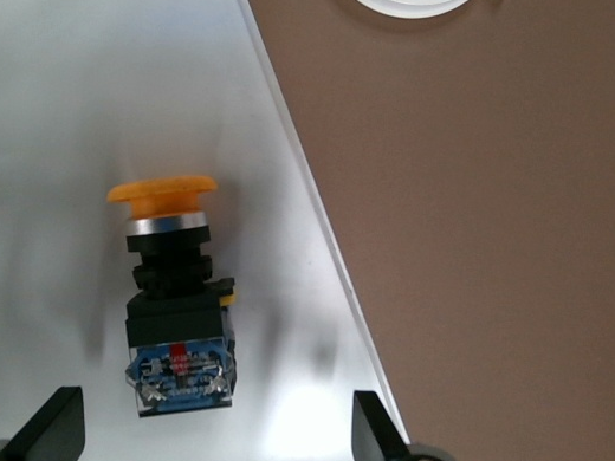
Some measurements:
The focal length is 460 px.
To aim straight at the button located at (173, 304), how far up or down in the gripper's frame should the gripper travel in centimeters? No need to be exact. Don't use digits.
=> Up: four centimetres
From the wrist camera, does the button located at (173, 304) show up left or right of the gripper?
=> Left
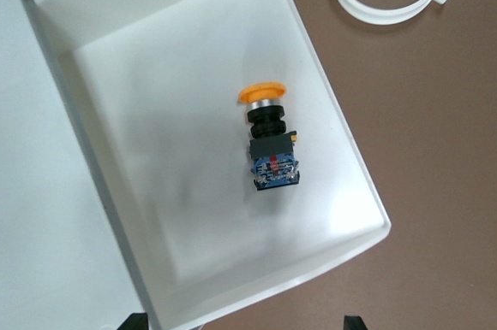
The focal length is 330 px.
To aim straight at the button located at (271, 148), how far up or down in the gripper's frame should the gripper travel in centimeters? No need to be exact. Don't use digits.
=> Up: nine centimetres
From the wrist camera, does the drawer located at (98, 167) show up left or right of the gripper?
=> Left
